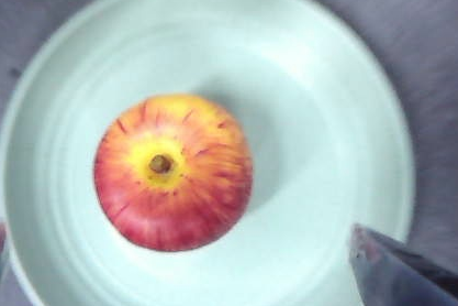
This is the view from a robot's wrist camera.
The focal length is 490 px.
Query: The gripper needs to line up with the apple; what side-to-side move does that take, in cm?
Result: left by 0.4
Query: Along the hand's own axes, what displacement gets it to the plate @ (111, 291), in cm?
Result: left by 3.7, down by 9.5 and forward by 9.9
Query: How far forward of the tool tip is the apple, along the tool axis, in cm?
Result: 6.2
